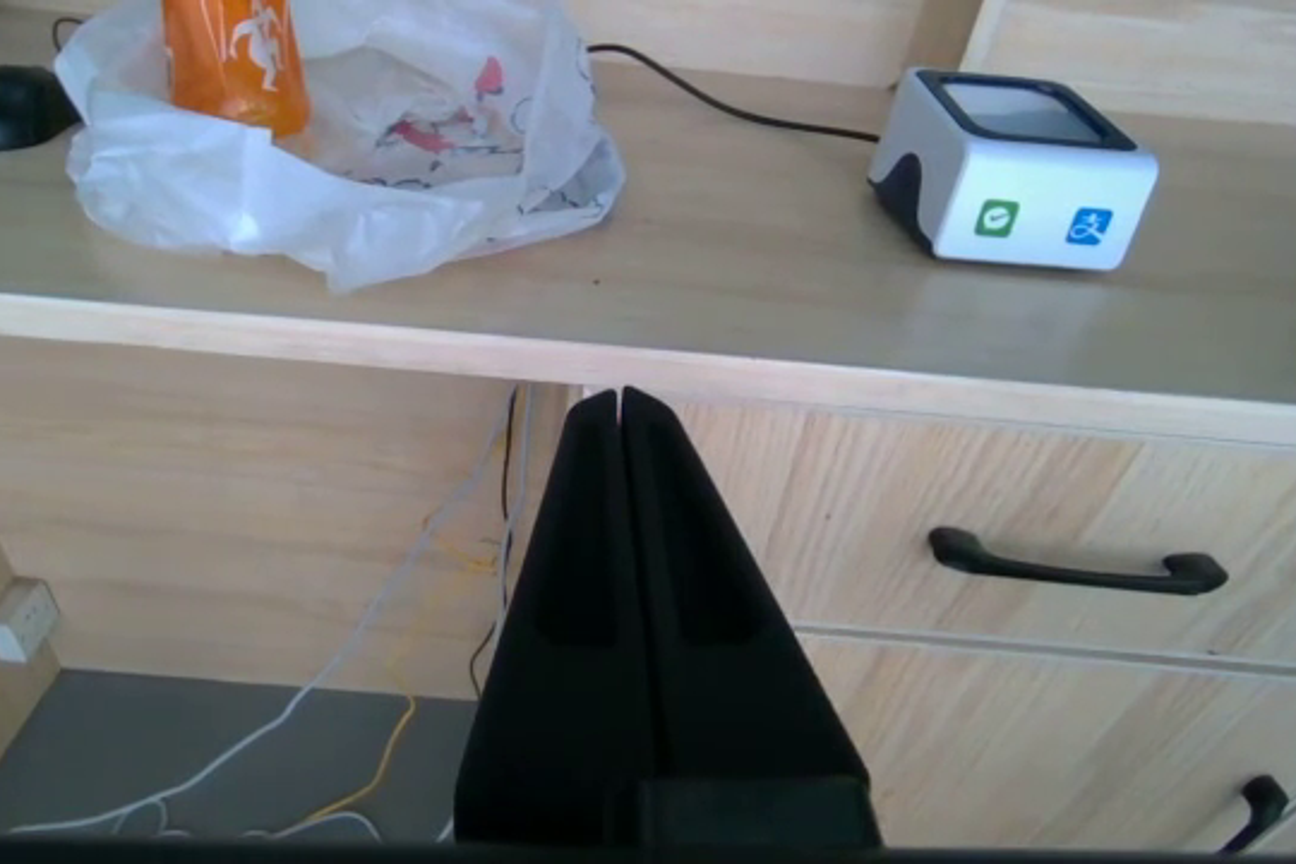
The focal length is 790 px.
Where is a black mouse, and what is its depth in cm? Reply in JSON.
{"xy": [1, 102], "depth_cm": 40.4}
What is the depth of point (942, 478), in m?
0.311
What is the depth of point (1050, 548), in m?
0.347
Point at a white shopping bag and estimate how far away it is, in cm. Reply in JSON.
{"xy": [373, 145], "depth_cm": 44.7}
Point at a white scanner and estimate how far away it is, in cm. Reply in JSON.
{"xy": [1014, 200], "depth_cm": 36.0}
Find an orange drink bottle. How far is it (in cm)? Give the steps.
Pixel: (234, 56)
Edge pixels: (169, 70), (303, 70)
Size in pixels = 303 − 169 = 134 px
Actual size ≈ 6.5 cm
Depth = focal length × actual size ÷ size in pixels = 790 × 6.5 ÷ 134 = 38.3 cm
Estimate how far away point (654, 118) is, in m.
0.499
